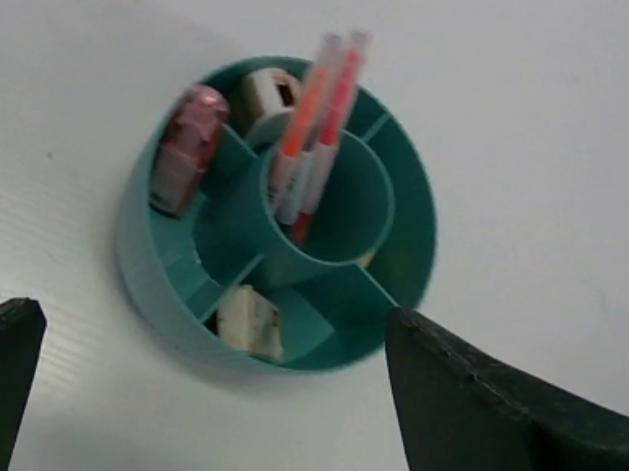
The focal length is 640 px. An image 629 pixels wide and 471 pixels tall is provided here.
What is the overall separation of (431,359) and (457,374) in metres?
0.013

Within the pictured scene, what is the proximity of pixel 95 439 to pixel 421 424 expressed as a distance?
0.794 ft

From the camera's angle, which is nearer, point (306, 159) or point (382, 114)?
point (306, 159)

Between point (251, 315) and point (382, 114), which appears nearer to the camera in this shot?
point (251, 315)

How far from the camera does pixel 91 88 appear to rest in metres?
0.353

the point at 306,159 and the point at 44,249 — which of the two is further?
the point at 44,249

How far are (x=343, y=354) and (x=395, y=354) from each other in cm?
17.3

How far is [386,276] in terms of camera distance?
342 millimetres

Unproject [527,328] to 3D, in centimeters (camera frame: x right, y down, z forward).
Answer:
(14.7, 6.6, 46.5)

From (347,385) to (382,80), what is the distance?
0.210 meters

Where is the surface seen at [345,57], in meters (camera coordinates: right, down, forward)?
(0.011, -0.065, 0.236)

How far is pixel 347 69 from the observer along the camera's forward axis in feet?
0.785

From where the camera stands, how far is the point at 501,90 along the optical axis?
505mm

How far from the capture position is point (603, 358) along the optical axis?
492mm

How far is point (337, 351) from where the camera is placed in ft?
1.051

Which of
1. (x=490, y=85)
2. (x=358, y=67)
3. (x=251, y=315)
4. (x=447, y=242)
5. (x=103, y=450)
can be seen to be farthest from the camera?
(x=490, y=85)

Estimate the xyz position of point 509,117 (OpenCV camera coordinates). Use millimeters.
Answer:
(145, -89, 502)

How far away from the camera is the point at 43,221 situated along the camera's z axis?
1.065ft

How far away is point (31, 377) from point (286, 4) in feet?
1.145

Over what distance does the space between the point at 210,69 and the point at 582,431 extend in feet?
1.150

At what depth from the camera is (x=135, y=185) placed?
27.5 centimetres

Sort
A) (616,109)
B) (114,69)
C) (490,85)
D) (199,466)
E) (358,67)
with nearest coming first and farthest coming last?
(358,67) < (199,466) < (114,69) < (490,85) < (616,109)

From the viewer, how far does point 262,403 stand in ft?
1.185
